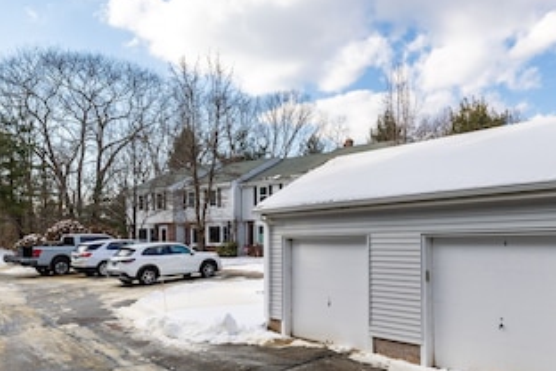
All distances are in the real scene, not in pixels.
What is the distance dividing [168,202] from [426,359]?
109 feet

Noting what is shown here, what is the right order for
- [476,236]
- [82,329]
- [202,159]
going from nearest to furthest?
[476,236] → [82,329] → [202,159]

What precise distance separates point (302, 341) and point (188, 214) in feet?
97.3

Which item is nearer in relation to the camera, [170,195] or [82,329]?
[82,329]

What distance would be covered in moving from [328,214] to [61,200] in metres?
35.1

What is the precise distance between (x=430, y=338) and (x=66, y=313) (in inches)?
349

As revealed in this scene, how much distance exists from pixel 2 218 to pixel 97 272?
70.0ft

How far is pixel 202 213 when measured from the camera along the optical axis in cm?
3593

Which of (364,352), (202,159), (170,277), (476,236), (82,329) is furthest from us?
(202,159)

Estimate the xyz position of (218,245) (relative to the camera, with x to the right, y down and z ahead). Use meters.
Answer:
(-3.70, 4.07, 32.60)

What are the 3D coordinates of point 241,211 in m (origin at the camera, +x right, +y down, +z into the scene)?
(-2.31, 1.95, 34.53)

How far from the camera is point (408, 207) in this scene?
6.66 metres

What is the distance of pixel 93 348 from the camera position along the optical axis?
8.20m

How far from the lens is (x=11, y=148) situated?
121 feet

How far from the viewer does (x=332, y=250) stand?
8.02 meters

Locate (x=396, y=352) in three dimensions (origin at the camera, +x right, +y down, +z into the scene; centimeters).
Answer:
(173, 242, 665)

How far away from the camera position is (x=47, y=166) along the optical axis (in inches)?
1533

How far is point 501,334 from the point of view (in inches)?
217

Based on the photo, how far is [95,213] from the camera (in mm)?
37125

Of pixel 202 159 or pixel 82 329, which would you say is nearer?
pixel 82 329

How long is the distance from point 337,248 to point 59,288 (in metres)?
12.1

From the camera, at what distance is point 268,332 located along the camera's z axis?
29.2ft

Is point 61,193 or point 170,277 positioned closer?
point 170,277
